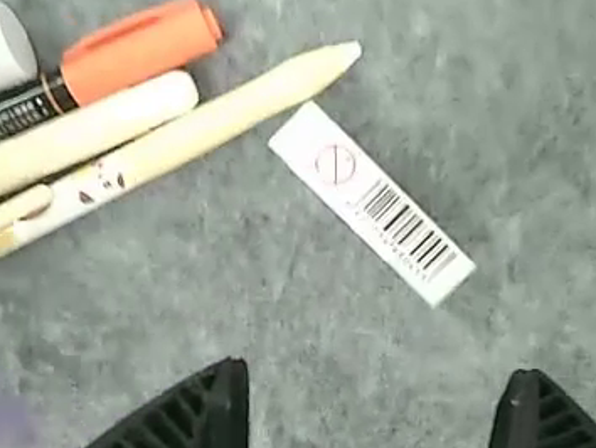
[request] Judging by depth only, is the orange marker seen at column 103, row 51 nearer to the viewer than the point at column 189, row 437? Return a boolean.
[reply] false
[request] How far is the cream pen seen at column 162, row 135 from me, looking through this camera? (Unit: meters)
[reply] around 0.192 m
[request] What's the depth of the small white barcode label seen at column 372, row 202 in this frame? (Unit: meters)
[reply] around 0.185 m
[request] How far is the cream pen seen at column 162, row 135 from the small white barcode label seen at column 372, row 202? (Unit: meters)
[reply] around 0.055 m
